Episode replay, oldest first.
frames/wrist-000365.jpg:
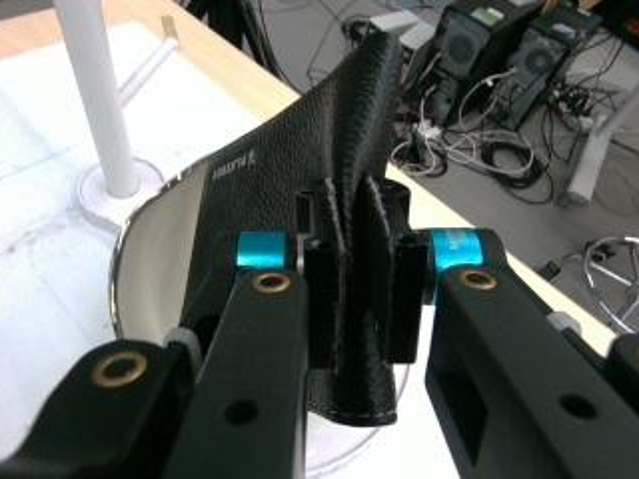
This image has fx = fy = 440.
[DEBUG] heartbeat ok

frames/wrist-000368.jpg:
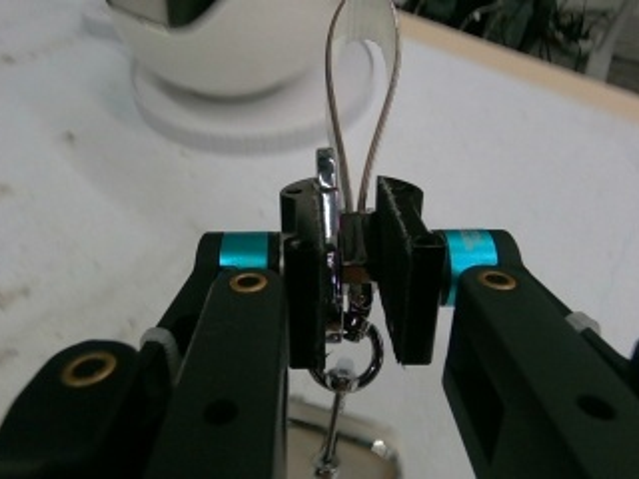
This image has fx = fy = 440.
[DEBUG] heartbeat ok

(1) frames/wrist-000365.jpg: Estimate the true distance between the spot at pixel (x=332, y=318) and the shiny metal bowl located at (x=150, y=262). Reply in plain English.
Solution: Approximately 13.9cm.
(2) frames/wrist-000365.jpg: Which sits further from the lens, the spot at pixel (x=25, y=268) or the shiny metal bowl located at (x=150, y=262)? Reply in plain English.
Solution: The spot at pixel (x=25, y=268) lies farther out.
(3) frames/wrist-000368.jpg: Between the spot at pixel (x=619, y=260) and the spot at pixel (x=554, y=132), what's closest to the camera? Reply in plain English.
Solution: The spot at pixel (x=619, y=260) is closer.
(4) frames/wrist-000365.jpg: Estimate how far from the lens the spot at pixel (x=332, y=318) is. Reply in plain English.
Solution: I'd estimate 9.4cm.
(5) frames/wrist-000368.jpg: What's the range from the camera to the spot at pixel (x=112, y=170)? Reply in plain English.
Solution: I'd say 24.5cm.
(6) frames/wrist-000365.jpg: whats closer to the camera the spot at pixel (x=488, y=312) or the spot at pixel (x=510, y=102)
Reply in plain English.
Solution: The spot at pixel (x=488, y=312), by the look of it.
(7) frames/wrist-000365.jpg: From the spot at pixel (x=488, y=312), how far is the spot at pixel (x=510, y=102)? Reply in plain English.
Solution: Close to 162.2cm.
